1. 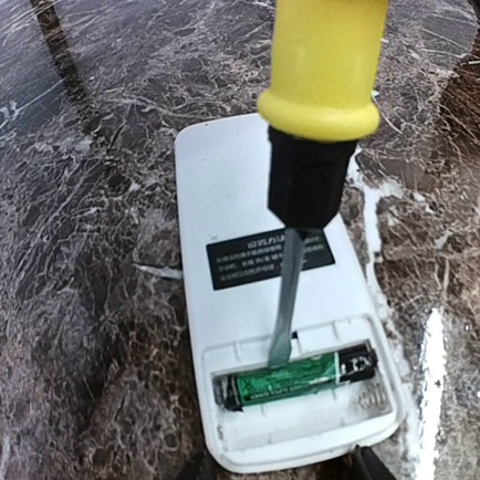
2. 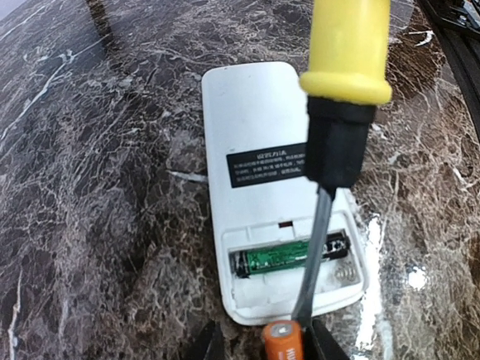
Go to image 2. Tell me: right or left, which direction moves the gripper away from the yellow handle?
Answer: left
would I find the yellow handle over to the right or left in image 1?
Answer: right
